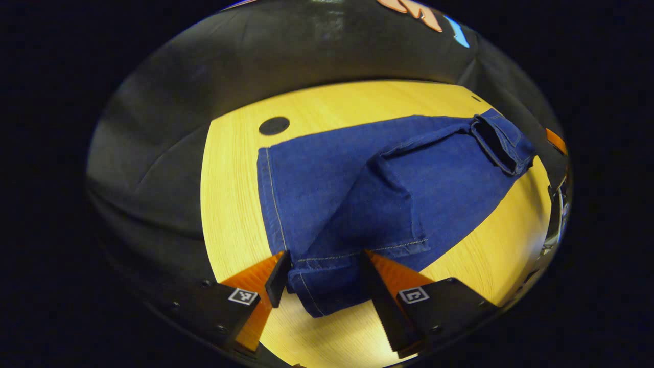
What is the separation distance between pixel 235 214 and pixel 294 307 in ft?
0.45

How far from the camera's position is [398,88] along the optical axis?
0.33m

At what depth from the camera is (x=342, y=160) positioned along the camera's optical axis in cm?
20.4

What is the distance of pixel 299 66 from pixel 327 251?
37.2 centimetres

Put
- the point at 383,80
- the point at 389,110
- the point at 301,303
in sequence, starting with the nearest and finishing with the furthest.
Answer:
1. the point at 301,303
2. the point at 389,110
3. the point at 383,80

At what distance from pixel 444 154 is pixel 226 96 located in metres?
0.42

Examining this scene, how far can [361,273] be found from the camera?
0.13 meters

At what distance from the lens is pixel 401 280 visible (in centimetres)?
8.0

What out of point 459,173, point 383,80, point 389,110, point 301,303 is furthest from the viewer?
point 383,80

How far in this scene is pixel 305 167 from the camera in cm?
20.1

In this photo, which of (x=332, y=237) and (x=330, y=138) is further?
(x=330, y=138)

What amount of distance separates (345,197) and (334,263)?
8.1 centimetres

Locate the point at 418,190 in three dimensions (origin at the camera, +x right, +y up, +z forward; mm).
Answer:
(108, -4, 173)

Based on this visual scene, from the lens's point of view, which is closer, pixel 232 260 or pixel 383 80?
pixel 232 260

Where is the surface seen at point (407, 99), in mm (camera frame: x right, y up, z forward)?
(191, 236, 302)

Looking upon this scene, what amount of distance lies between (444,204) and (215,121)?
44.6cm

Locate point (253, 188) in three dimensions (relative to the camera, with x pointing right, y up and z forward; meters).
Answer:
(-0.092, -0.002, 0.189)

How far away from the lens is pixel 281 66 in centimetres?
23.0

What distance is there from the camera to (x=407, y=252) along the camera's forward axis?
0.14 metres

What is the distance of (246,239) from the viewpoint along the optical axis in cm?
15.6

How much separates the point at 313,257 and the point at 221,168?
19.4cm

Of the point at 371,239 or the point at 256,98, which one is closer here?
the point at 371,239

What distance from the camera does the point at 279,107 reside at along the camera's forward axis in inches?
11.03
